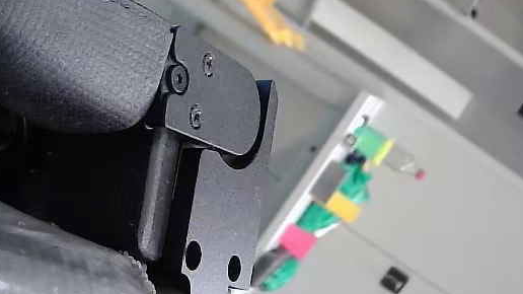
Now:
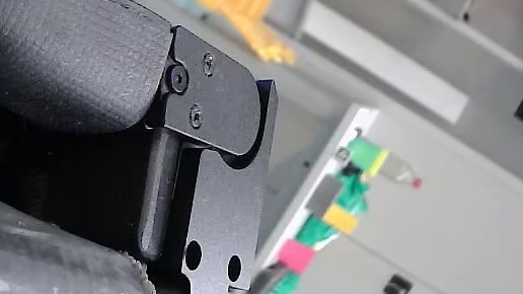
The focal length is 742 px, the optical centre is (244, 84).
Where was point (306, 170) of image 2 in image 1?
[312, 156]
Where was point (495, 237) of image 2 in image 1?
[493, 234]
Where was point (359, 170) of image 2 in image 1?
[362, 159]
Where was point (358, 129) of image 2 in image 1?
[365, 116]
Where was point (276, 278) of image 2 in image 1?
[276, 263]
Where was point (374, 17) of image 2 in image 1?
[382, 9]
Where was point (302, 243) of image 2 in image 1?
[304, 229]
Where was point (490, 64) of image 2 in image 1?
[495, 61]
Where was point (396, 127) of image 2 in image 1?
[401, 118]
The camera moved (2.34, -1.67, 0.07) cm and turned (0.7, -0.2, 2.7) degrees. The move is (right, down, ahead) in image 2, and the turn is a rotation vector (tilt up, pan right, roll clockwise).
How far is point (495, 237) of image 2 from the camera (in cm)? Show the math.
Same point in image 1: (493, 234)
Lens distortion: too large to triangulate
Depth ≈ 179.4 cm
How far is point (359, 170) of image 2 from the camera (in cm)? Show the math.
Same point in image 1: (362, 159)
Lens distortion: small
With the camera's turn undone = (362, 159) rotated by (-0.7, 0.2, -2.7) degrees = (368, 162)
Parallax in x = 368 - 359 = 9 px, too small to triangulate
Depth ≈ 170.6 cm
